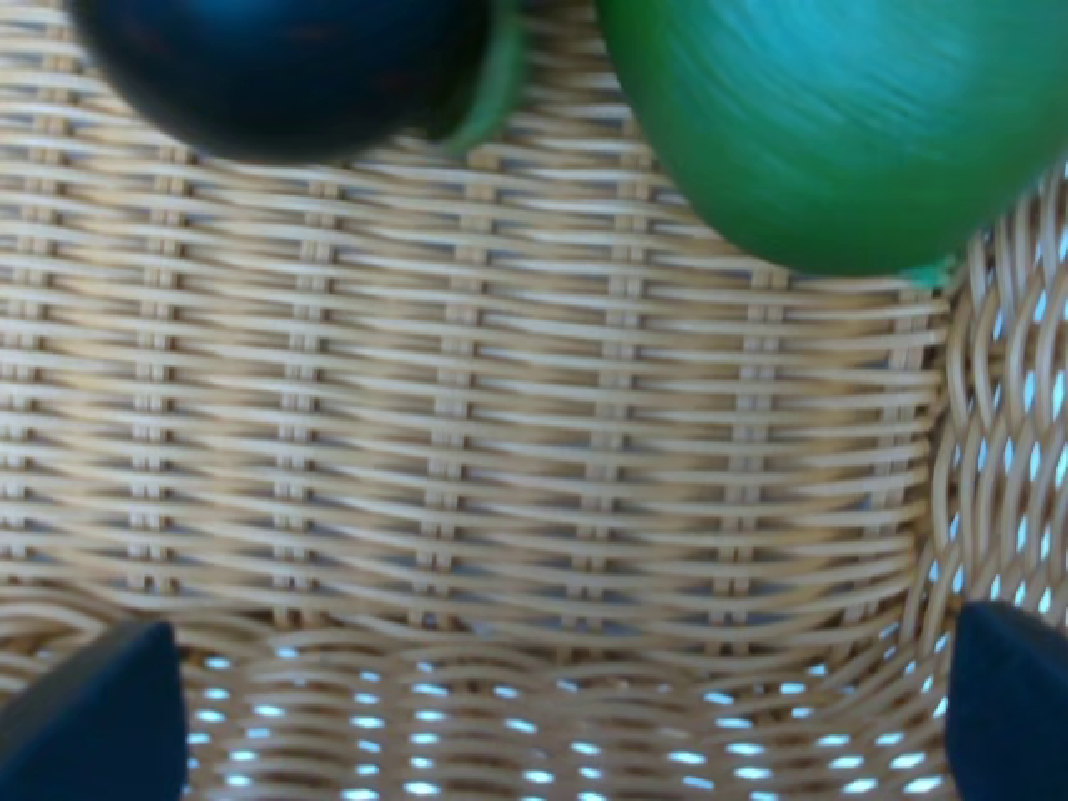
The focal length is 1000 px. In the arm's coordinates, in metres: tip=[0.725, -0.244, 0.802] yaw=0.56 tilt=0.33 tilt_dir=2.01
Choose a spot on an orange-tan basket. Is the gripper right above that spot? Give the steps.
Orange-tan basket: at (503, 484)
Where the gripper would land: (545, 550)
Offset right in the picture ≈ -0.008 m
Offset up in the picture ≈ 0.012 m
Picture right, in the arm's axes = (cos(yaw), sin(yaw)) = (cos(0.56), sin(0.56)) = (0.847, 0.531)
Picture up, in the arm's axes = (-sin(yaw), cos(yaw)) = (-0.531, 0.847)
Move = offset right · picture right + offset up · picture up = -0.008 · (0.847, 0.531) + 0.012 · (-0.531, 0.847) = (-0.013, 0.006) m
Goal = tip + move = (0.725, -0.244) + (-0.013, 0.006) = (0.712, -0.238) m
Length of the move = √((-0.013)² + 0.006²) = 0.014 m
Lined up (within 0.02 m)? 0.014 < 0.02, so yes
